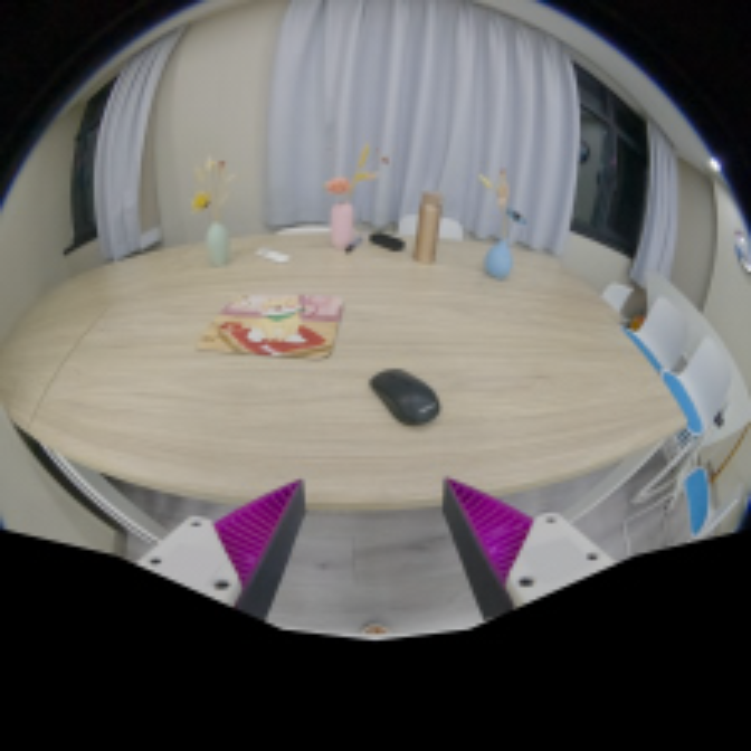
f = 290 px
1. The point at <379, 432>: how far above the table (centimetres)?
0.0 cm
